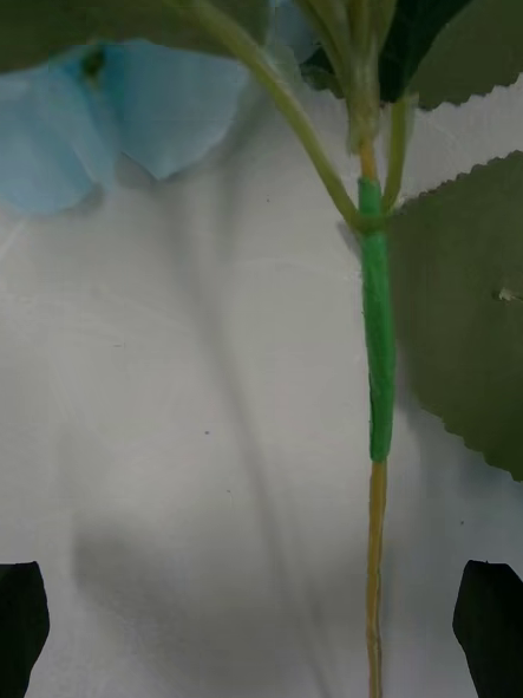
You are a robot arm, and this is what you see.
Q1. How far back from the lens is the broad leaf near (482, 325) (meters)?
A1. 0.115 meters

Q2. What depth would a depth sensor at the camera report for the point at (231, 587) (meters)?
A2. 0.125 meters

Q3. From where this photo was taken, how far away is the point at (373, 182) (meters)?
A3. 0.111 meters

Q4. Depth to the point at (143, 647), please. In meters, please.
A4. 0.126 meters

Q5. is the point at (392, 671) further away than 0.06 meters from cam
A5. yes

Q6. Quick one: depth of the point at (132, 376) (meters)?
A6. 0.115 meters

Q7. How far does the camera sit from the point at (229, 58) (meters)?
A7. 0.100 meters

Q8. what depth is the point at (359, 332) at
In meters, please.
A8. 0.116 meters

